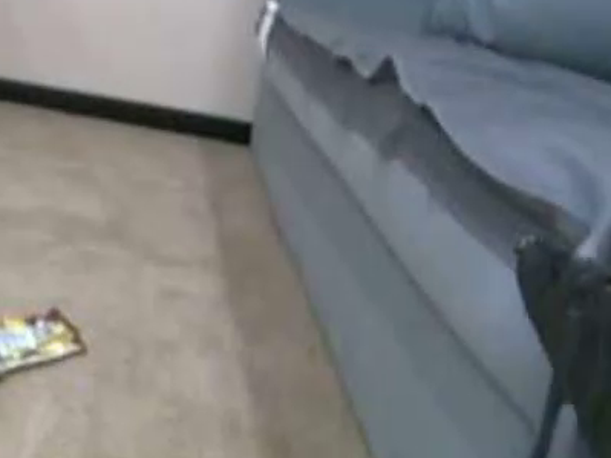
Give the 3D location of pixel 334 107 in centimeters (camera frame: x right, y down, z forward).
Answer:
(3.5, -12.4, 105.1)

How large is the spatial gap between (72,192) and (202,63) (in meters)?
0.633

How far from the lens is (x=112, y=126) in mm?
1823

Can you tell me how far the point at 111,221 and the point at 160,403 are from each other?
0.503 meters

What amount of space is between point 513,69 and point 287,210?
40.2cm

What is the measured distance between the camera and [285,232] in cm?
136.2

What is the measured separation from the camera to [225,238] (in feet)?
4.375

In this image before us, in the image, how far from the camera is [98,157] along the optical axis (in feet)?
5.171

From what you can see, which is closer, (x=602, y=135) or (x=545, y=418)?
(x=545, y=418)

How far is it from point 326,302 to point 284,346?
0.261 feet

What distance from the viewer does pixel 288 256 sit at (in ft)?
4.358

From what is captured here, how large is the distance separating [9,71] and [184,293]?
38.26 inches

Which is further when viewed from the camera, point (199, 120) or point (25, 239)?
point (199, 120)

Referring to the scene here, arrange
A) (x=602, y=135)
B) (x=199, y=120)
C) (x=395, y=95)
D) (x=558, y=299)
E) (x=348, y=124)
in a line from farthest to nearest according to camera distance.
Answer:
1. (x=199, y=120)
2. (x=348, y=124)
3. (x=395, y=95)
4. (x=602, y=135)
5. (x=558, y=299)

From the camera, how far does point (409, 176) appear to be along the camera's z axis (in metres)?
0.771

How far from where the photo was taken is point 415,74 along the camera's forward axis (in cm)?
84.5

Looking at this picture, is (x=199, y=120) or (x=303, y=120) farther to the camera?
(x=199, y=120)

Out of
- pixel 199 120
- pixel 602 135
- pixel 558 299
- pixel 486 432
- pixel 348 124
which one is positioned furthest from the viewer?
pixel 199 120

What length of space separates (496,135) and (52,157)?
3.536 ft

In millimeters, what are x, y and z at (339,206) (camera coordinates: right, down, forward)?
(41, -23, 1033)

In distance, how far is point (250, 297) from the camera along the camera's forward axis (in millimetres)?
1145

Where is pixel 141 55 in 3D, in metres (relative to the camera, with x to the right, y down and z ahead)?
(-0.418, -0.332, 1.866)

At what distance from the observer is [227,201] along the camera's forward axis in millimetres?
1520
